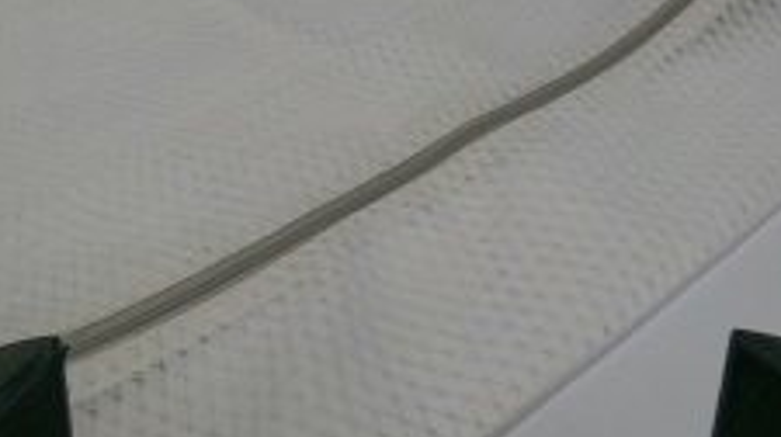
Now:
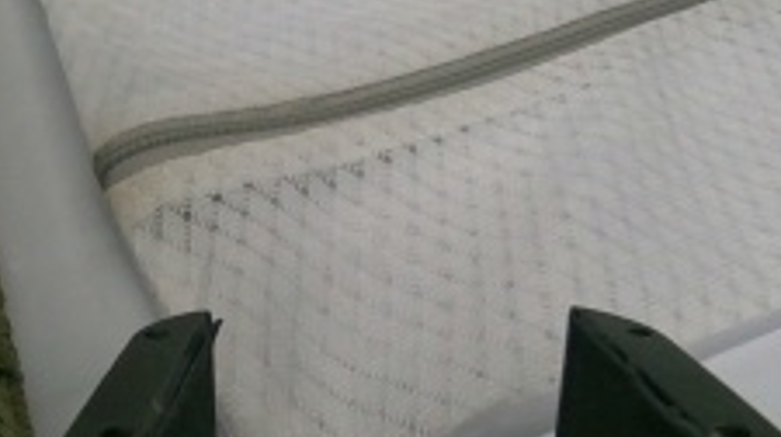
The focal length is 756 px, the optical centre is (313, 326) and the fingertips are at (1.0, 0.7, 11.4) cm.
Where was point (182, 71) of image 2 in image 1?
out of view
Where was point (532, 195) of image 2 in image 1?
[260, 392]
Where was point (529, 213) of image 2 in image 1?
[257, 409]
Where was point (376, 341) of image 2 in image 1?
out of view
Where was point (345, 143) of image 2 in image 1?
[102, 372]
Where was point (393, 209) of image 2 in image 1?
[147, 425]
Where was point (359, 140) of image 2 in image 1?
[114, 366]
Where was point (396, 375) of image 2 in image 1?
out of view
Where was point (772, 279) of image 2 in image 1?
[443, 435]
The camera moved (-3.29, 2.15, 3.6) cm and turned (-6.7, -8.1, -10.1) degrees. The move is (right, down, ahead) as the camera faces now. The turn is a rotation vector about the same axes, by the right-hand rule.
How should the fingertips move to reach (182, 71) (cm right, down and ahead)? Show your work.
Same point in image 1: out of view, so can't triangulate
Depth by eye ~ 18.9 cm
Right of the camera = (x - centre x) * depth / focal length = (182 - 313) * 18.9 / 756 = -3.3 cm
Down from the camera = (y - centre y) * depth / focal length = (71 - 326) * 18.9 / 756 = -6.4 cm
From the fingertips = (right, down, depth) - fingertips = (-3.3, -6.4, 18.9) - (1.0, 0.7, 11.4) = (-4.3, -7.1, 7.5) cm
Is that point where the fingertips would close? no
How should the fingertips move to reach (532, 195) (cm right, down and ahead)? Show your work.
Same point in image 1: (260, 392)
Lens distortion: small
Corrected for the turn = (260, 392) rotated by (6.7, 8.1, 10.1) degrees = (364, 303)
Shift in x = 364 - 532 = -168 px
Pixels from centre = 364 - 313 = 51 px
Depth = (focal length * move right - pixels from centre * move ahead) / shift = (756 * (-3.29) - 51 * 3.6) / (-168) = (-2487.24 - 183.6) / (-168) = -2670.84 / (-168) = 15.9 cm
Right of the camera = (x - centre x) * depth / focal length = (532 - 313) * 15.9 / 756 = 4.6 cm
Down from the camera = (y - centre y) * depth / focal length = (195 - 326) * 15.9 / 756 = -2.8 cm
From the fingertips = (right, down, depth) - fingertips = (4.6, -2.8, 15.9) - (1.0, 0.7, 11.4) = (3.6, -3.5, 4.5) cm
Is that point where the fingertips would close? no
